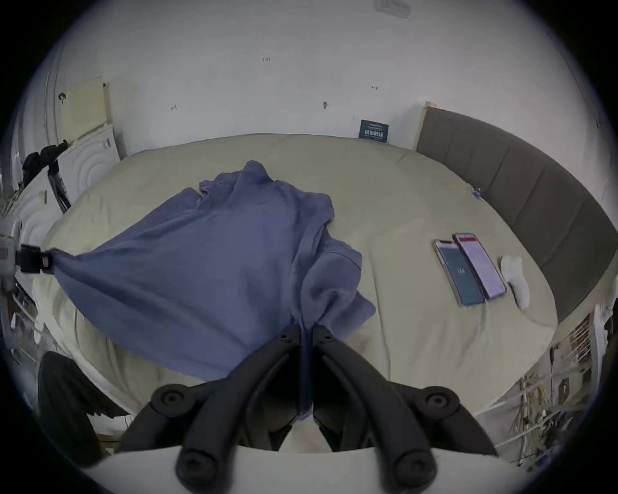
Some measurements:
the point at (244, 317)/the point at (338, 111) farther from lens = the point at (338, 111)
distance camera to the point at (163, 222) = 10.2 inches
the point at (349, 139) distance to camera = 34.2 inches
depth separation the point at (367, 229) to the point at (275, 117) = 22.3 inches
